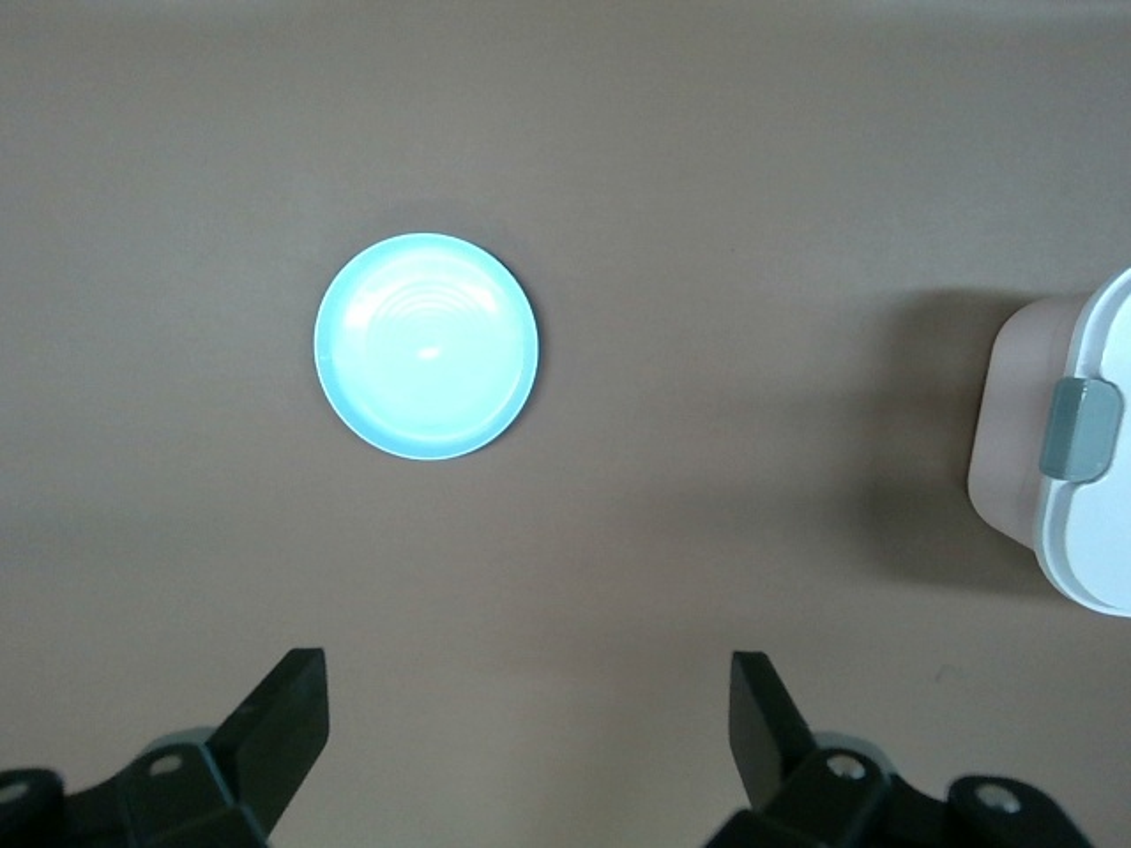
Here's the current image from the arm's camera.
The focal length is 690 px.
Tell me the width of the blue plate in the real world. Reply in plain English. The blue plate: about 18.8 cm.
